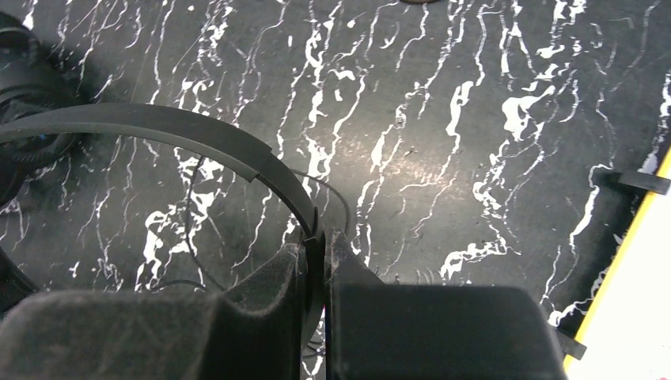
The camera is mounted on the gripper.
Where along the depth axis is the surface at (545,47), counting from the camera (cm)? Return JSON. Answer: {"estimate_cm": 31.0}
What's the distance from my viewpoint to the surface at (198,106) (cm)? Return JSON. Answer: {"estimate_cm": 33.0}
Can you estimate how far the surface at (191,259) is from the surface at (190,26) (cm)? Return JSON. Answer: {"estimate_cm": 22.6}
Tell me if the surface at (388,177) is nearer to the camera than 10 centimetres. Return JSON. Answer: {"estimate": false}
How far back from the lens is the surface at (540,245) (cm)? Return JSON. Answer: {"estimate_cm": 31.4}
